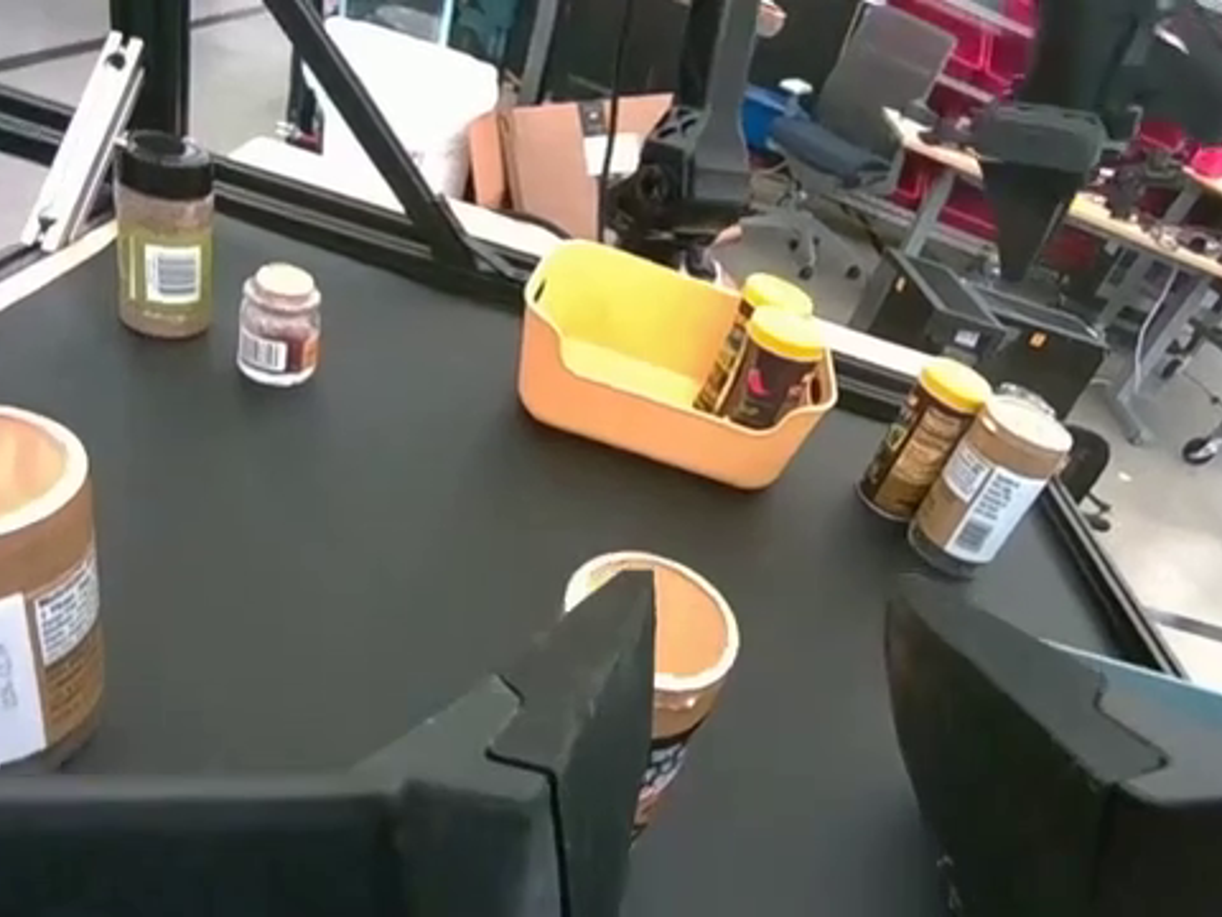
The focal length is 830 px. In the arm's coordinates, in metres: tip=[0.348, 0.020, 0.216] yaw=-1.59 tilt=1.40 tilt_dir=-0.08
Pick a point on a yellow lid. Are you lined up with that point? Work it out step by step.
Yellow lid: at (785, 332)
Where the gripper would land if lowered straight down: below the image
Offset right in the image ≈ 0.078 m
Offset up in the image ≈ 0.392 m
Image right, in the arm's axes = (cos(yaw), sin(yaw)) = (cos(-1.59), sin(-1.59)) = (-0.019, -1.000)
Image up, in the arm's axes = (-sin(yaw), cos(yaw)) = (1.000, -0.019)
Move = offset right * image right + offset up * image up = 0.078 * (-0.019, -1.000) + 0.392 * (1.000, -0.019) = (0.391, -0.085) m
Target = tip + move = (0.348, 0.020) + (0.391, -0.085) = (0.739, -0.065) m
Distance to move = sqrt(0.391^2 + (-0.085)^2) = 0.400 m
Lined up (within 0.02 m)? 0.400 >= 0.02, so no
